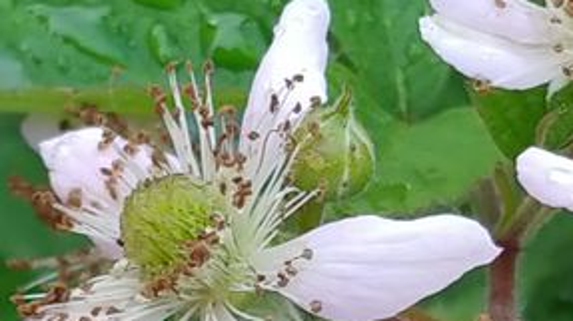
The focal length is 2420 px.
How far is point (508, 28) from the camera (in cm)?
14.3
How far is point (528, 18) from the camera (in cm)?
14.4
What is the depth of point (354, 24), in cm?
14.7
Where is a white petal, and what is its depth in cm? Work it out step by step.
Location: (374, 264)
Edge pixels: (262, 284), (496, 244)
Span in the image = sqrt((496 - 262)**2 + (284 - 244)**2) = 237 px
Actual span ~ 1.3 cm
Depth = focal length * actual span / span in the image = 2420 * 1.3 / 237 = 13.3 cm
